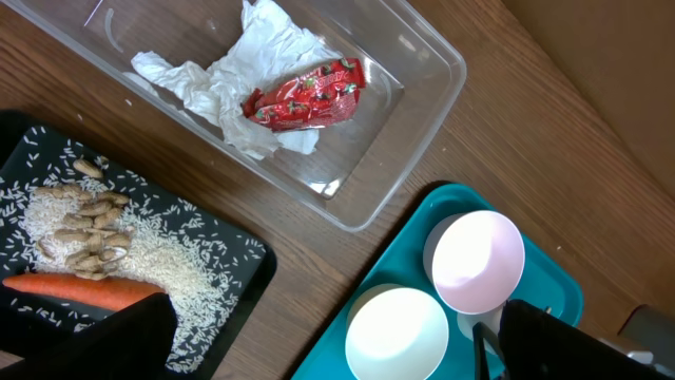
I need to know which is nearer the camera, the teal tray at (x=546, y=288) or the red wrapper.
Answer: red wrapper
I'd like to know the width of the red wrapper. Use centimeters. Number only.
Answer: 4.7
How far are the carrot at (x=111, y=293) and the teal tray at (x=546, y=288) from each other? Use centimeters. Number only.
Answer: 52.8
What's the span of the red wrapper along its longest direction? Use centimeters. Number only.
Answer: 11.1
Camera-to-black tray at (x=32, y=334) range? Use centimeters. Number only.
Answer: 32.2
